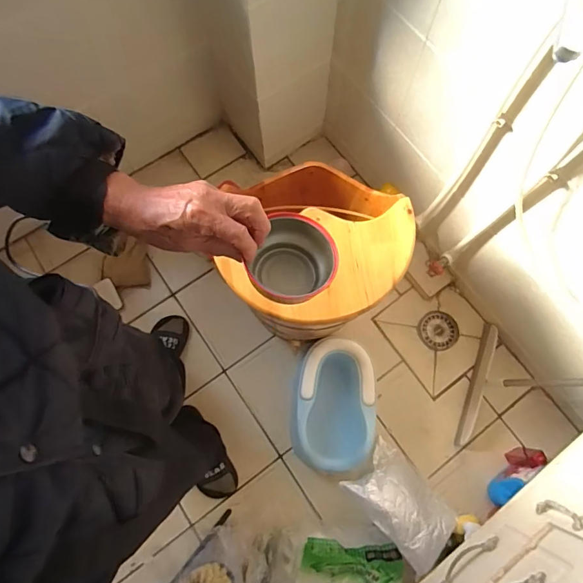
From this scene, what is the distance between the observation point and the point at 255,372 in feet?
4.426

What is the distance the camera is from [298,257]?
0.505 m

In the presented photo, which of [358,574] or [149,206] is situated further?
[358,574]

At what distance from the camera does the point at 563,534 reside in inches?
30.16

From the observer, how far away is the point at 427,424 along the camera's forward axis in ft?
4.296

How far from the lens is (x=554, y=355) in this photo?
4.010 feet

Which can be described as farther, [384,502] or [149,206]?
[384,502]

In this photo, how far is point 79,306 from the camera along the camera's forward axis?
0.460m

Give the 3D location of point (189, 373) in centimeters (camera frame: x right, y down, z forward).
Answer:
(-30.9, 24.5, 134.5)

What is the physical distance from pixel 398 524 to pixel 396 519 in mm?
12

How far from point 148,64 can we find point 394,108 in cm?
64.0

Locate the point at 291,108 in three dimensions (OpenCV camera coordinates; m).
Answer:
(0.001, -0.549, 1.269)

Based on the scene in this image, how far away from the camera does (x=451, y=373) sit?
134.2cm

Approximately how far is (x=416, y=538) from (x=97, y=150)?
1.108 meters

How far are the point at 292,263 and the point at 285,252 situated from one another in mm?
15

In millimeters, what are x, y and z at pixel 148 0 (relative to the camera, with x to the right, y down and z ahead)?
(-338, -688, 1000)

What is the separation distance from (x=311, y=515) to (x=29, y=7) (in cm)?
135.8

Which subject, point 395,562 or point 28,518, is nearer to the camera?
point 28,518

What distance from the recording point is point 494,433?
1292 mm

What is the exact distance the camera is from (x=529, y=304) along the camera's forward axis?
3.863ft

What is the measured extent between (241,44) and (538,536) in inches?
49.16

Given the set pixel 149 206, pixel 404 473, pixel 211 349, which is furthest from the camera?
pixel 211 349

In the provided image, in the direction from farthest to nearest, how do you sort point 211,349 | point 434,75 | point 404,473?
point 211,349
point 404,473
point 434,75
